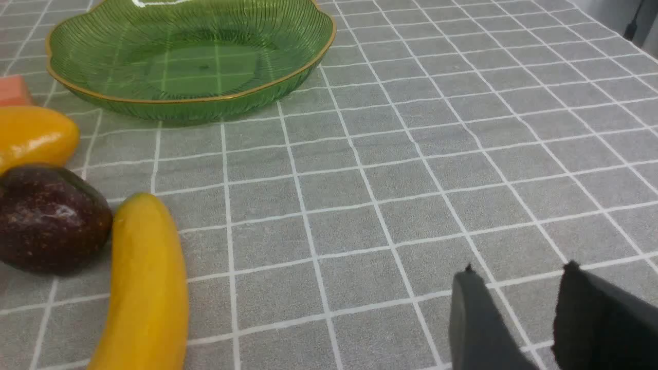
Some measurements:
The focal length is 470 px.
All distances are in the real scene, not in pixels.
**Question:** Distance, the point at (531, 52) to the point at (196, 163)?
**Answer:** 354 millimeters

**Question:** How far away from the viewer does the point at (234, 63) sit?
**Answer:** 451 millimeters

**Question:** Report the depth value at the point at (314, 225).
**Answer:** 299 millimeters

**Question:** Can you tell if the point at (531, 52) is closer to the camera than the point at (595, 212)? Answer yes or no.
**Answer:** no

